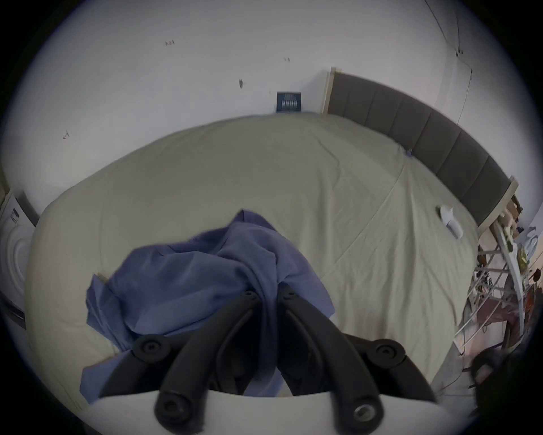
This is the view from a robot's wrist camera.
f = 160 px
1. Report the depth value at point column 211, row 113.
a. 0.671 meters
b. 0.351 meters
a
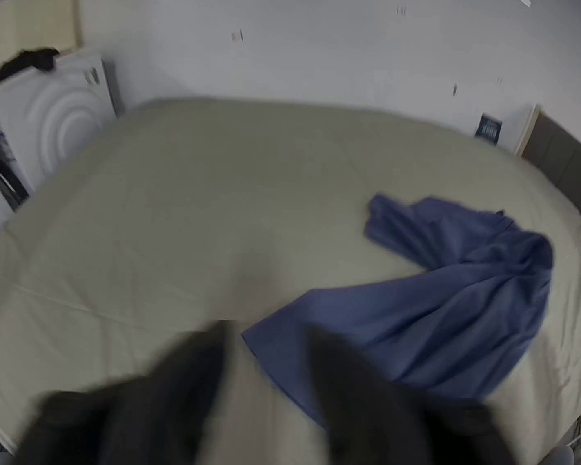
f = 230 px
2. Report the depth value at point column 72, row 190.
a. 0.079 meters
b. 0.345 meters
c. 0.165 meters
b
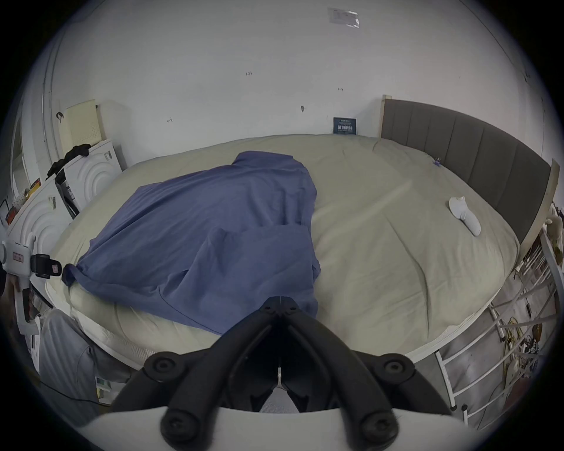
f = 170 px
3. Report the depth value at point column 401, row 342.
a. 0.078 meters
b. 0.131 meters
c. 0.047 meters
b
